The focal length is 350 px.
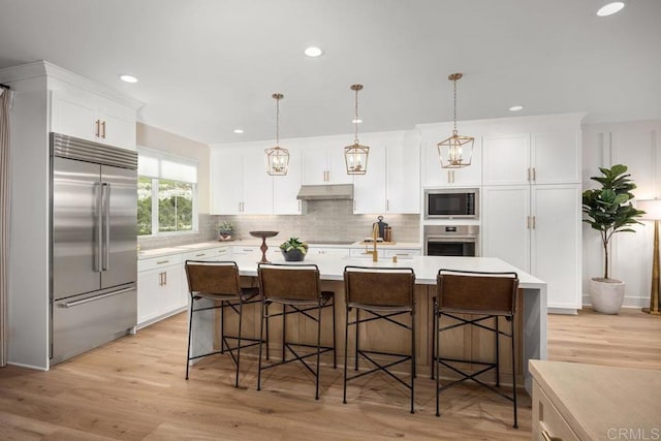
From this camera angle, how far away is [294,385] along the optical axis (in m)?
2.68

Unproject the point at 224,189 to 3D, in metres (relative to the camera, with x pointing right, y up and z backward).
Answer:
(-1.88, 0.55, -6.13)

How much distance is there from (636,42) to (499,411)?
284 centimetres

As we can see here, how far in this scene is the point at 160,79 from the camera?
3.18 meters

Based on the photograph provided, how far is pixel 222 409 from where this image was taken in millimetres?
2365

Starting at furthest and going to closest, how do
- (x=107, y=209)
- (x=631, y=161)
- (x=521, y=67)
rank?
1. (x=631, y=161)
2. (x=107, y=209)
3. (x=521, y=67)

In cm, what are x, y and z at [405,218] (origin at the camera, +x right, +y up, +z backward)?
(123, 3, -566)

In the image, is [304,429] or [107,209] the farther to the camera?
[107,209]

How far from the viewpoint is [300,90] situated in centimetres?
347

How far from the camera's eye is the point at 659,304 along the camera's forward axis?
4637mm

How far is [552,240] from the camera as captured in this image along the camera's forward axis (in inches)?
179

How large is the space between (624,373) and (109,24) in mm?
3117

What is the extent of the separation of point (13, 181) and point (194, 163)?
282 cm

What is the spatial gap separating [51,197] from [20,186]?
1.20 ft

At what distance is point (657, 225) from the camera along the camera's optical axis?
4.61 m

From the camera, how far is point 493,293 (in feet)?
7.26

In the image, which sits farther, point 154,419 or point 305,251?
point 305,251

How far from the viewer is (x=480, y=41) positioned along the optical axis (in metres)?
2.51

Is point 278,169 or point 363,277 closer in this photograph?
point 363,277

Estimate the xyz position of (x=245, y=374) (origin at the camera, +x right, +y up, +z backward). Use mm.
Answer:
(-708, -1278, -2867)

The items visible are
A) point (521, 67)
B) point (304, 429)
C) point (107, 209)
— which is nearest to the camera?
point (304, 429)

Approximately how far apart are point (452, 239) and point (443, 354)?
7.57 ft

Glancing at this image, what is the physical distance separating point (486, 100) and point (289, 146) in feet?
10.2
